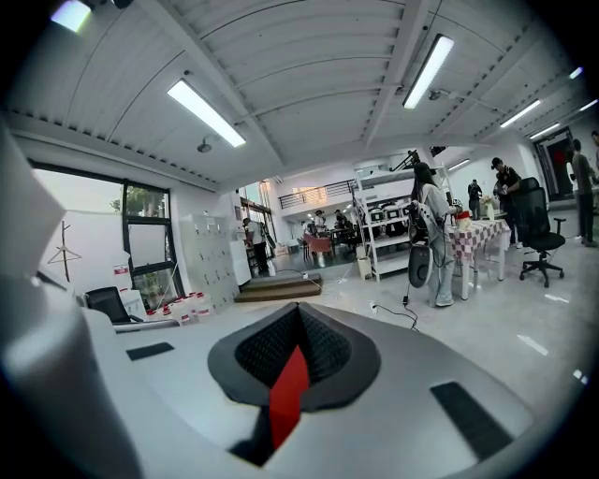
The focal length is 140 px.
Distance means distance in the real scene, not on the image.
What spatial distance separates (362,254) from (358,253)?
2.98 inches

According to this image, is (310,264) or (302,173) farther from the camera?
(302,173)

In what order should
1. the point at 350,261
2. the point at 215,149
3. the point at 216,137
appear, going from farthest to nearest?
the point at 350,261, the point at 215,149, the point at 216,137

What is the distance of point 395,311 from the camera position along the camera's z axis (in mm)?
1351

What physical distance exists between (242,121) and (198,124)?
0.622 metres

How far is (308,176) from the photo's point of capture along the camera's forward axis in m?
4.861

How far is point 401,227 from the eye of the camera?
9.189ft

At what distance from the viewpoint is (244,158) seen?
2.509 metres

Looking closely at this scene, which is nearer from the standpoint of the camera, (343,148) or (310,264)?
(343,148)

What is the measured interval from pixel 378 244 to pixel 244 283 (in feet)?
9.515

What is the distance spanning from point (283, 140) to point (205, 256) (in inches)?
98.25

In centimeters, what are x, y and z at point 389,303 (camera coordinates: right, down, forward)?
(108.8, 81.3, 152.8)

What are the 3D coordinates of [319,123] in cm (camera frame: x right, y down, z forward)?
(27.3, -194.1, 196.3)

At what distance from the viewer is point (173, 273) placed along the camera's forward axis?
2044 millimetres

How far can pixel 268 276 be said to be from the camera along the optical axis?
11.097 feet

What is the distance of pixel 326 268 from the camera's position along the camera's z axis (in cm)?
296.2

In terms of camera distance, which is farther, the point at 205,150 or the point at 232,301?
the point at 232,301

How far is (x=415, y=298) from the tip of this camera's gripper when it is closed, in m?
2.024

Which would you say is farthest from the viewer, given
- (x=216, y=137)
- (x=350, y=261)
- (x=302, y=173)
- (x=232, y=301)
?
(x=302, y=173)

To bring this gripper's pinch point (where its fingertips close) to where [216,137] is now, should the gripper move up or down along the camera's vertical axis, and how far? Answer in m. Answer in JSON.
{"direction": "up", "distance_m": 1.637}

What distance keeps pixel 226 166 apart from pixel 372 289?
3642 mm

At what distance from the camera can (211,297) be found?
6.812 ft

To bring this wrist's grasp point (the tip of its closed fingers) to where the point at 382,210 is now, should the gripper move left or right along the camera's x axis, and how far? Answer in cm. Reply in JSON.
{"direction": "right", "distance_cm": 140.9}

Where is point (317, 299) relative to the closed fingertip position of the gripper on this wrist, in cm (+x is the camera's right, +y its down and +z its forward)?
(23.9, 92.3, 204.9)

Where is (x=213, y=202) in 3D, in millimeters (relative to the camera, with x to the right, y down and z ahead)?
(-2234, -916, 3132)

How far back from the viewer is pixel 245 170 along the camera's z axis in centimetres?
297.1

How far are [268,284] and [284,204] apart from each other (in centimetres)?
316.7
